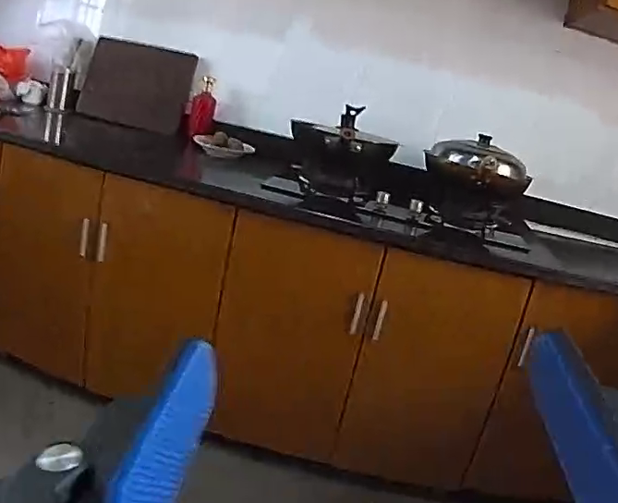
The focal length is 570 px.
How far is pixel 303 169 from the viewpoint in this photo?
1671mm

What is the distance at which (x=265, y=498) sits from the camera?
55.72 inches

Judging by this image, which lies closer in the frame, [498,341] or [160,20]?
[498,341]

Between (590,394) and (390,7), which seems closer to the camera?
(590,394)

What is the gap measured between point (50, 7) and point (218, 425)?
1665 mm

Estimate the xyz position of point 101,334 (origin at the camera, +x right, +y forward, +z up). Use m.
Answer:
(-0.596, 1.549, -0.243)

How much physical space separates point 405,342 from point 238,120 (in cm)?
96.6

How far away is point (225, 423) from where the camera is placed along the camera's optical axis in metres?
1.56

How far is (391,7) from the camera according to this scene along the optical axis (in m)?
1.75

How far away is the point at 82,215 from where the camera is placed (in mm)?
1468

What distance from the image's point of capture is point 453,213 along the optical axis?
155.7cm

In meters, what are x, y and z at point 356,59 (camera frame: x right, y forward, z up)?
(0.149, 1.808, 0.632)

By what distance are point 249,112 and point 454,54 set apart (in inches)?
28.28

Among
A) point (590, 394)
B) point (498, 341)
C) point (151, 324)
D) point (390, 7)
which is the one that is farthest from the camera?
point (390, 7)

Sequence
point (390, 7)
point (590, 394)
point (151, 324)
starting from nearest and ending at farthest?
point (590, 394) < point (151, 324) < point (390, 7)

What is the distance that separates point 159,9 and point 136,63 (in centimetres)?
21.8

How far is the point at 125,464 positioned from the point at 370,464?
1.56 meters

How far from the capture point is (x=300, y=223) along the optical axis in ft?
4.53

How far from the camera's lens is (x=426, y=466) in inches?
59.04

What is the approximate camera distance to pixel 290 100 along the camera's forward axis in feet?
6.13

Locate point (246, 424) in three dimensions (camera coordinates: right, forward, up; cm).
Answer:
(-18.2, 154.9, -48.6)

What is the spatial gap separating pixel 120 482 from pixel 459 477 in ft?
5.26

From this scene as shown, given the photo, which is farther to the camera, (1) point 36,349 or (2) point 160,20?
(2) point 160,20
